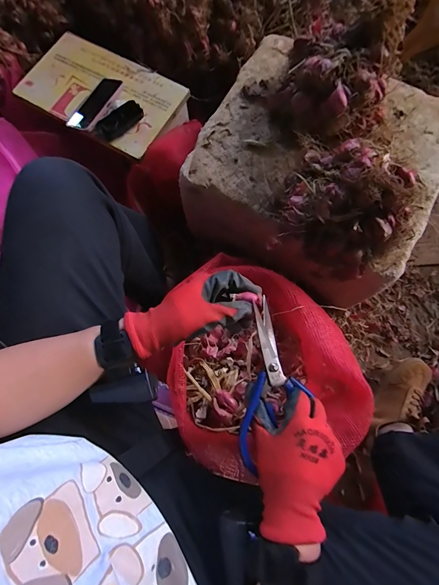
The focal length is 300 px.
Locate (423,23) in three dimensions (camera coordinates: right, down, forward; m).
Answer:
(0.696, -0.920, 1.033)

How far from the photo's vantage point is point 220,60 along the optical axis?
0.863m

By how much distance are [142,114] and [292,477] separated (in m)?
0.816

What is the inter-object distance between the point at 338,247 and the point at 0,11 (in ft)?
3.993

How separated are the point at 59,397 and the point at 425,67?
1351 mm

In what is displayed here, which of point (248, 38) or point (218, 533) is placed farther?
point (248, 38)

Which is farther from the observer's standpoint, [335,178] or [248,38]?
[248,38]

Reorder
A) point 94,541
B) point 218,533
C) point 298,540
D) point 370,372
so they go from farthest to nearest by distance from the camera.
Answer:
point 370,372 → point 218,533 → point 298,540 → point 94,541

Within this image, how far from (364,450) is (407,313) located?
38.0 cm

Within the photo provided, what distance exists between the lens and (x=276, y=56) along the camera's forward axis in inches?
25.12

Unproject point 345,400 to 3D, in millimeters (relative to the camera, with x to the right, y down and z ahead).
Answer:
(175, 150, 420)

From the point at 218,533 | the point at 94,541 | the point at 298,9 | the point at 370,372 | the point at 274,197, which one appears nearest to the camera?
the point at 94,541

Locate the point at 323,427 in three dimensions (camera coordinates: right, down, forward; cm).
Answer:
(11.5, 14.9, 33.3)

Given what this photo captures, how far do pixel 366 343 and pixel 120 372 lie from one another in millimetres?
688

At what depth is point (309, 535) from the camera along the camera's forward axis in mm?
286

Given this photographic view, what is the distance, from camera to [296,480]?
0.301 metres

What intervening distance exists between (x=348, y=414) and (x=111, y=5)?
3.853ft

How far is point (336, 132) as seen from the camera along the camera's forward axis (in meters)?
0.518

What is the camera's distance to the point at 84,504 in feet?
0.825

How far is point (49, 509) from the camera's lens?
8.97 inches

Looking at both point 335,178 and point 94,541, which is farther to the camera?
point 335,178

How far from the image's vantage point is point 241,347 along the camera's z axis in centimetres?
52.4

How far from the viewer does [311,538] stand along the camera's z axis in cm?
28.6
